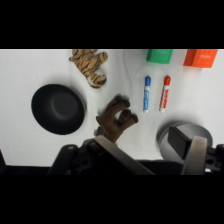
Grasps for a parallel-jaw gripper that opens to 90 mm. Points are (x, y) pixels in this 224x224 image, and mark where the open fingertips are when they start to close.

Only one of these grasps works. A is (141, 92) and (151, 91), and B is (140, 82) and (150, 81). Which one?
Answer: A

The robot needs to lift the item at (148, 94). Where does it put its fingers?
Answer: [[137, 95], [155, 92]]

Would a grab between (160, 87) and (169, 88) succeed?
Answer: Yes

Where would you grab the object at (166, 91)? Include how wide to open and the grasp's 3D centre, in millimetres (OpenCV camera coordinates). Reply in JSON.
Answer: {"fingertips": [[158, 94], [169, 95]], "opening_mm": 39, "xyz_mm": [181, -66, 424]}

